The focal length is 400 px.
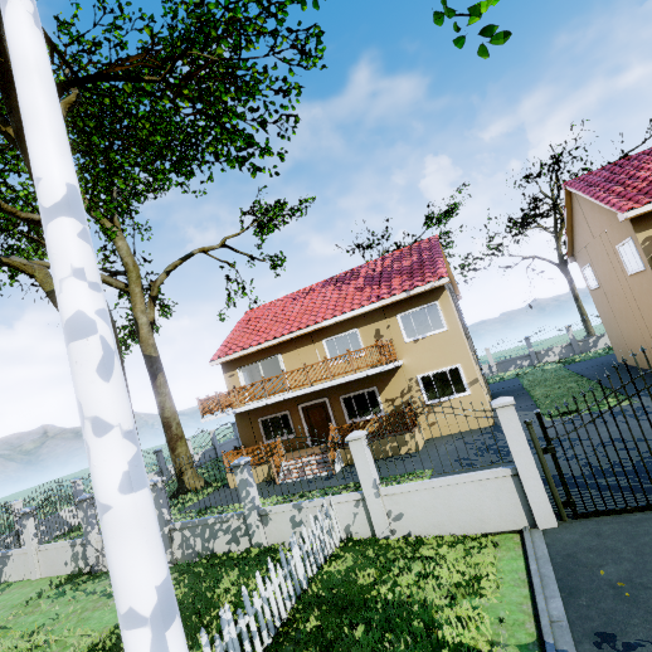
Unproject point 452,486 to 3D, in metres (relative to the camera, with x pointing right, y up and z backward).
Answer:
(2.67, -3.45, -8.89)

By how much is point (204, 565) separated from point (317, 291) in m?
16.8

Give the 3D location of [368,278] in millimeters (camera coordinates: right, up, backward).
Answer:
(2215, 2581, -22264)

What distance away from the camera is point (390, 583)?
7409 millimetres

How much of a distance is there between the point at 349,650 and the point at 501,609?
234 cm

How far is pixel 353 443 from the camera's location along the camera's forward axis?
9543 millimetres

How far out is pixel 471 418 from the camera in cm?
1838

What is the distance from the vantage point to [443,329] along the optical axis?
61.8ft

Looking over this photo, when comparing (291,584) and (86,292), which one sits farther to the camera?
(291,584)

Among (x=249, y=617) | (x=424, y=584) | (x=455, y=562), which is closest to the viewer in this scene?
(x=249, y=617)

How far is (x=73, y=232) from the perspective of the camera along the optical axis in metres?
2.00

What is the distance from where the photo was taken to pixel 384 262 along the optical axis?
2336 cm

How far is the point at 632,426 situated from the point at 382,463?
842cm

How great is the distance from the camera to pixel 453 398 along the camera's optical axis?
1866 cm

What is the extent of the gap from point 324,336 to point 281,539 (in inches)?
461

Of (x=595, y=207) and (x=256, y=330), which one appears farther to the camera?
(x=256, y=330)

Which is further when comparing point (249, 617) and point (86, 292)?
point (249, 617)

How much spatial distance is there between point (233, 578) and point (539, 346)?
54029 millimetres

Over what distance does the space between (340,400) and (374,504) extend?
11195 mm

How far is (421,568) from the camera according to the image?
7.81 metres

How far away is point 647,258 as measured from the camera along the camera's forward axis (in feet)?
53.4

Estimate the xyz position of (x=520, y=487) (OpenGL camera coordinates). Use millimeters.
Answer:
(3875, -3261, -8437)

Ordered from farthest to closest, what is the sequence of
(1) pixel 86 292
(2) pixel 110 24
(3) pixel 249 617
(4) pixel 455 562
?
(2) pixel 110 24 > (4) pixel 455 562 > (3) pixel 249 617 > (1) pixel 86 292
